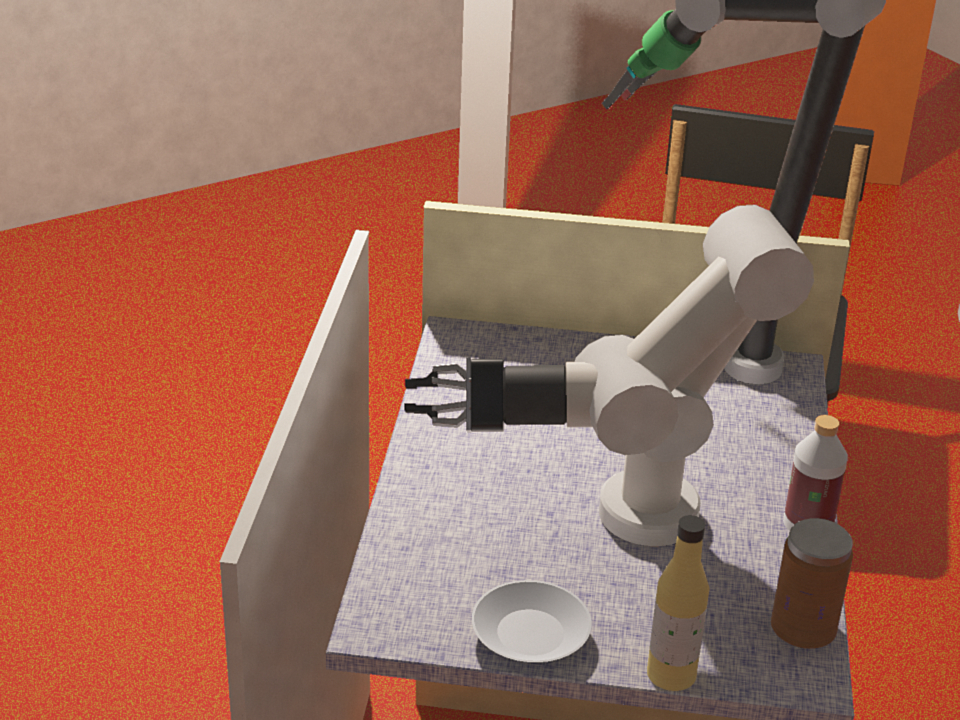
(1) How far does the point at (547, 427) lie from the point of view of this shot?
A. 0.82 m B. 2.36 m C. 4.01 m D. 1.39 m
Solution: B
(2) I'd like the distance from the camera to the point at (813, 454).
A. 2.11 m B. 3.56 m
Solution: A
(3) Compared with the point at (874, 638), is the bottle located at (680, 611) farther from the camera?
A. Yes B. No
Solution: B
(4) How much distance separates the camera from the jar located at (812, 583)?
A. 0.24 m B. 0.49 m C. 0.97 m D. 1.92 m
Solution: D
(5) What depth does the camera see the point at (774, 284) at?
A. 1.96 m B. 0.94 m C. 0.45 m D. 4.11 m
Solution: A
(6) the camera and the plate located at (531, 621) less than 3 m apart?
A. No B. Yes
Solution: B
(7) what is distance of the point at (484, 362) to the camera
A. 1.00 m B. 1.98 m
Solution: B
